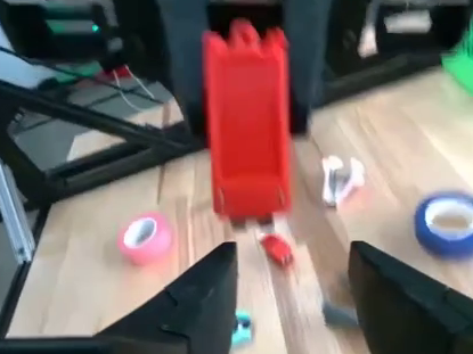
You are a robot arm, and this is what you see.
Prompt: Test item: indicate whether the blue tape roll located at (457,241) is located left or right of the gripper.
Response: Right.

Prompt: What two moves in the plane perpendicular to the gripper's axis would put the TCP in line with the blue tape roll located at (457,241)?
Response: Right: 6.2 inches, down: 3.8 inches.

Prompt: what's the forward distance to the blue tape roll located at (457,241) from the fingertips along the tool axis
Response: Approximately 7.4 inches.

